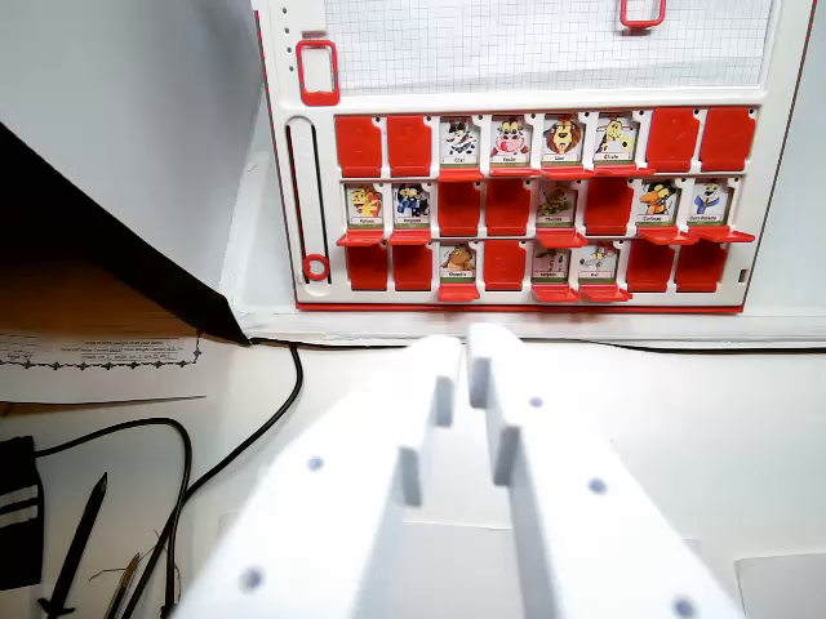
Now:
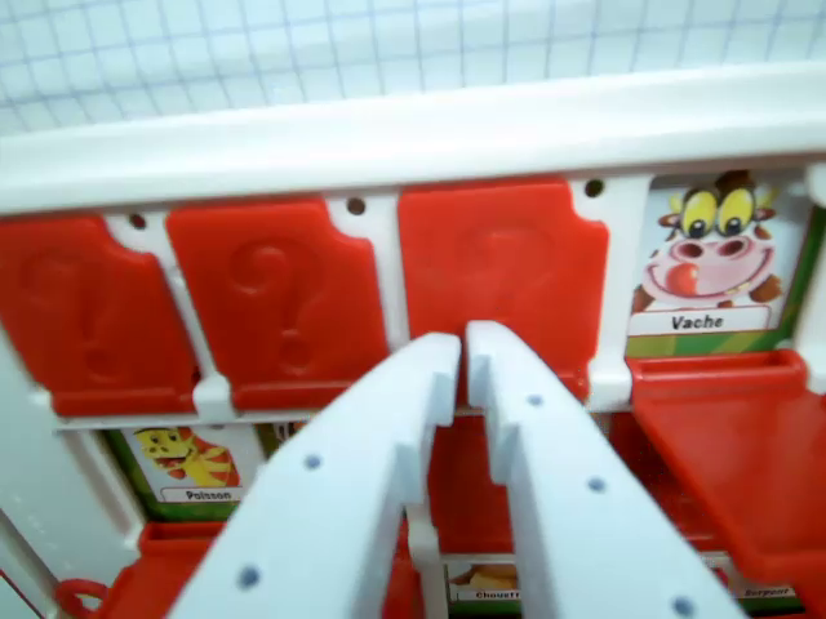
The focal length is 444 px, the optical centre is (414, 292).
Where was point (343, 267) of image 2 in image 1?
[425, 133]
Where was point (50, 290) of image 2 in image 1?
[353, 135]
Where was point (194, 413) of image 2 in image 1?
[379, 176]
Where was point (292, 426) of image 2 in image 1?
[399, 192]
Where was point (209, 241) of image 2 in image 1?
[396, 124]
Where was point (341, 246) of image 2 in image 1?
[425, 127]
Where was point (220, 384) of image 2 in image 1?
[387, 166]
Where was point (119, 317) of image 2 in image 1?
[368, 144]
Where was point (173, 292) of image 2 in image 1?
[382, 138]
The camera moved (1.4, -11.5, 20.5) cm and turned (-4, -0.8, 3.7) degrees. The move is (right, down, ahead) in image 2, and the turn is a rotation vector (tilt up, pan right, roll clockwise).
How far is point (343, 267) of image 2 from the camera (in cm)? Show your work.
Same point in image 1: (425, 133)
Lens distortion: small
Without the rotation = (425, 133) rotated by (4, 0.8, -3.7) degrees = (420, 96)
Shift in y = 96 - 267 = -171 px
Pixels from centre = 96 - 292 = -196 px
Depth = (focal length × move down - pixels from centre × move ahead) / shift = (444 × (-11.5) - (-196) × 20.5) / (-171) = (-5106 - (-4018)) / (-171) = -1088 / (-171) = 6.4 cm
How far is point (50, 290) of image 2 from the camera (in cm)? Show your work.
Same point in image 1: (353, 135)
Lens distortion: small
Without the rotation = (353, 135) rotated by (4, 0.8, -3.7) degrees = (346, 104)
Shift in x = 346 - 50 = 296 px
Pixels from centre = 346 - 414 = -68 px
Depth = (focal length × move right - pixels from centre × move ahead) / shift = (444 × 1.4 - (-68) × 20.5) / 296 = (621.6 - (-1394)) / 296 = 2015.6 / 296 = 6.8 cm
